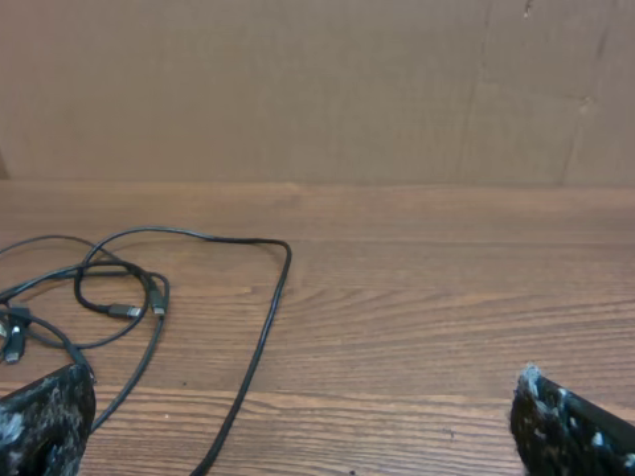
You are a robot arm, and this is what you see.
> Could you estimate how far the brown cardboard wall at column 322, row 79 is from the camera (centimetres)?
55.4 cm or so.
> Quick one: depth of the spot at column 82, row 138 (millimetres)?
Close to 604 mm.
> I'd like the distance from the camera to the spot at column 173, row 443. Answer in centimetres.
26.6 cm, roughly.
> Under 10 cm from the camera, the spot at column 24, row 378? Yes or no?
no
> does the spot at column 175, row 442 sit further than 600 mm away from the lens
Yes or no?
no
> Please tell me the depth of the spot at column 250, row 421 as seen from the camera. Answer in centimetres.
About 28.0 cm from the camera.
